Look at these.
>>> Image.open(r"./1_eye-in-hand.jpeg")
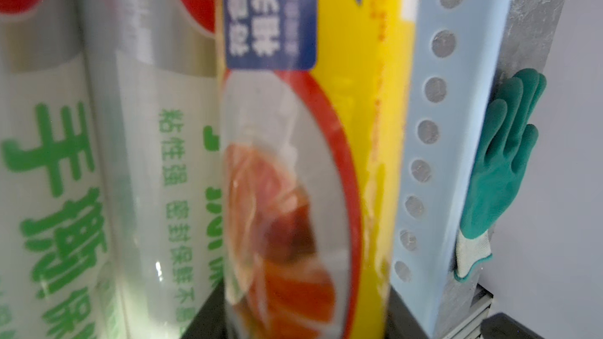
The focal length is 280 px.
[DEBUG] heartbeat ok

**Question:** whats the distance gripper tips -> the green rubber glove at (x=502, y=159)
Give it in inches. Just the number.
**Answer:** 10.9

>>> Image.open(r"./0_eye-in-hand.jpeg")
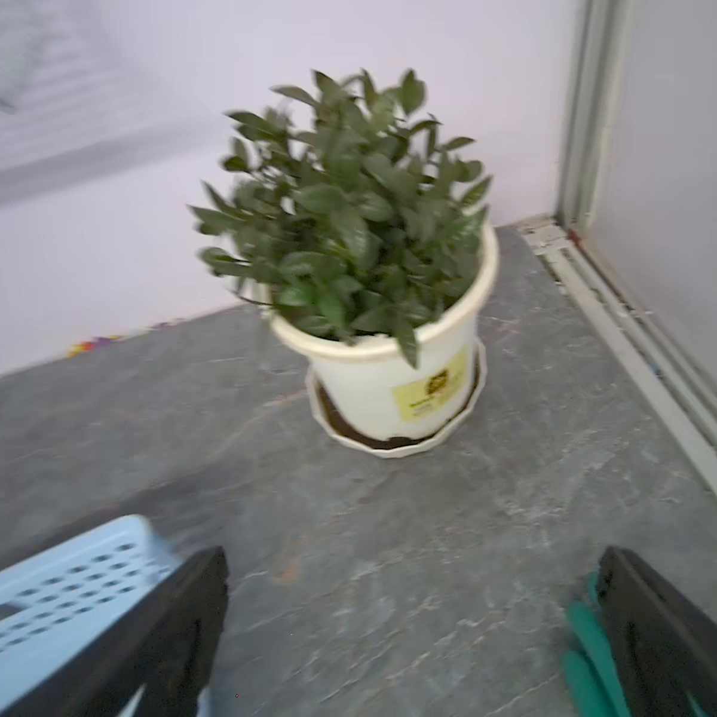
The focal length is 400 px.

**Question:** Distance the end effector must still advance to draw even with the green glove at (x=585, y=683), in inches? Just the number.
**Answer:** 2.5

